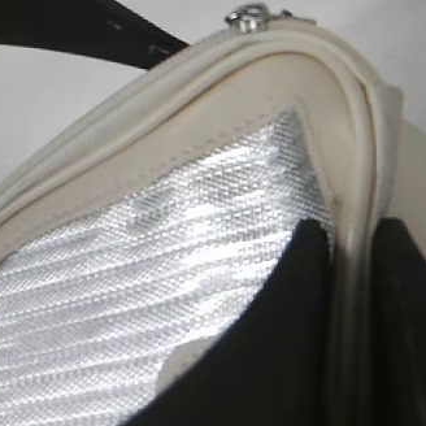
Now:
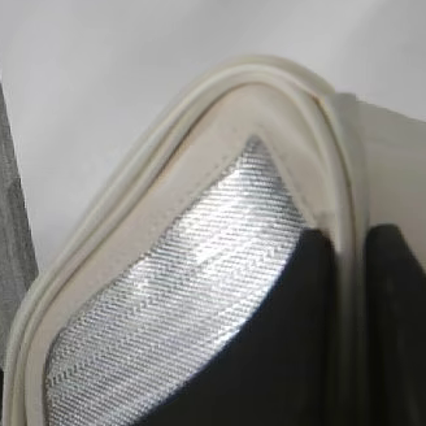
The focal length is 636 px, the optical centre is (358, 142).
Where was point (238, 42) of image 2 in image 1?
out of view
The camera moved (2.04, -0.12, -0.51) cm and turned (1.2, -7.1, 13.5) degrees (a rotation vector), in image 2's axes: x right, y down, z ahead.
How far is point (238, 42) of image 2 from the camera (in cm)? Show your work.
In image 1: out of view, so can't triangulate
Depth by eye ≈ 34.0 cm
